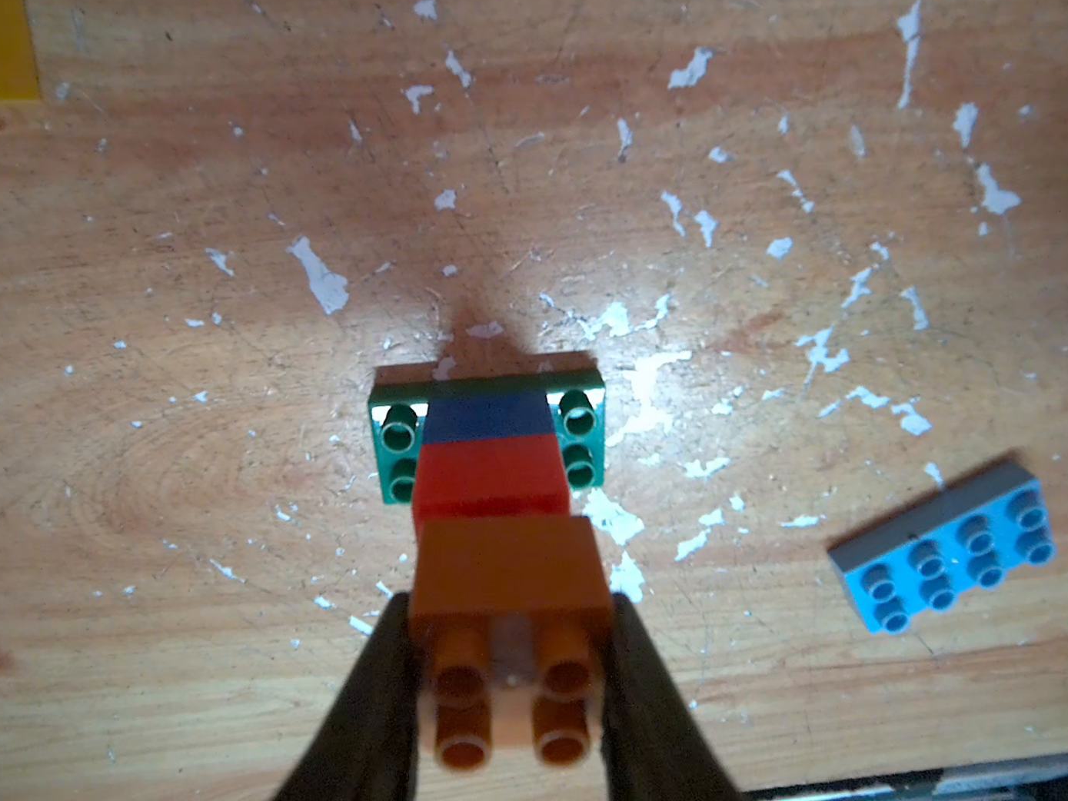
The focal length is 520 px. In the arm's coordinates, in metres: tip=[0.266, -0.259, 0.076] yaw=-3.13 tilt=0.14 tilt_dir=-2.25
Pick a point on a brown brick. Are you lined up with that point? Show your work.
Brown brick: at (507, 565)
Where the gripper would land: (503, 617)
Gap right in the picture: about 0.000 m
Gap up in the picture: about 0.018 m
Picture right, in the arm's axes = (cos(yaw), sin(yaw)) = (cos(-3.13), sin(-3.13)) = (-1.000, -0.012)
Picture up, in the arm's axes = (-sin(yaw), cos(yaw)) = (0.012, -1.000)
Move = gap right * picture right + gap up * picture up = 0.000 * (-1.000, -0.012) + 0.018 * (0.012, -1.000) = (0.000, -0.018) m
Target = tip + move = (0.266, -0.259) + (0.000, -0.018) = (0.266, -0.277) m
Distance to move = sqrt(0.000^2 + (-0.018)^2) = 0.018 m
Lined up (within 0.02 m)? 0.018 < 0.02, so yes
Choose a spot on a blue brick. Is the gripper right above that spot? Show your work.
Blue brick: at (488, 417)
Where the gripper would land: (503, 617)
Gap right in the picture: about 0.000 m
Gap up in the picture: about 0.016 m
Picture right, in the arm's axes = (cos(yaw), sin(yaw)) = (cos(-3.13), sin(-3.13)) = (-1.000, -0.012)
Picture up, in the arm's axes = (-sin(yaw), cos(yaw)) = (0.012, -1.000)
Move = gap right * picture right + gap up * picture up = 0.000 * (-1.000, -0.012) + 0.016 * (0.012, -1.000) = (0.000, -0.016) m
Target = tip + move = (0.266, -0.259) + (0.000, -0.016) = (0.266, -0.275) m
Distance to move = sqrt(0.000^2 + (-0.016)^2) = 0.016 m
Lined up (within 0.02 m)? 0.016 < 0.02, so yes
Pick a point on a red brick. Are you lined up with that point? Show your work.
Red brick: at (488, 476)
Where the gripper would land: (503, 617)
Gap right in the picture: about -0.001 m
Gap up in the picture: about 0.016 m
Picture right, in the arm's axes = (cos(yaw), sin(yaw)) = (cos(-3.13), sin(-3.13)) = (-1.000, -0.012)
Picture up, in the arm's axes = (-sin(yaw), cos(yaw)) = (0.012, -1.000)
Move = gap right * picture right + gap up * picture up = -0.001 * (-1.000, -0.012) + 0.016 * (0.012, -1.000) = (0.001, -0.016) m
Target = tip + move = (0.266, -0.259) + (0.001, -0.016) = (0.267, -0.275) m
Distance to move = sqrt(0.001^2 + (-0.016)^2) = 0.016 m
Lined up (within 0.02 m)? 0.016 < 0.02, so yes
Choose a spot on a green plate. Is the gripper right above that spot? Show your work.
Green plate: at (580, 429)
Where the gripper would land: (503, 617)
Gap right in the picture: about 0.025 m
Gap up in the picture: about 0.007 m
Picture right, in the arm's axes = (cos(yaw), sin(yaw)) = (cos(-3.13), sin(-3.13)) = (-1.000, -0.012)
Picture up, in the arm's axes = (-sin(yaw), cos(yaw)) = (0.012, -1.000)
Move = gap right * picture right + gap up * picture up = 0.025 * (-1.000, -0.012) + 0.007 * (0.012, -1.000) = (-0.025, -0.007) m
Target = tip + move = (0.266, -0.259) + (-0.025, -0.007) = (0.241, -0.266) m
Distance to move = sqrt((-0.025)^2 + (-0.007)^2) = 0.026 m
Lined up (within 0.02 m)? 0.026 >= 0.02, so no
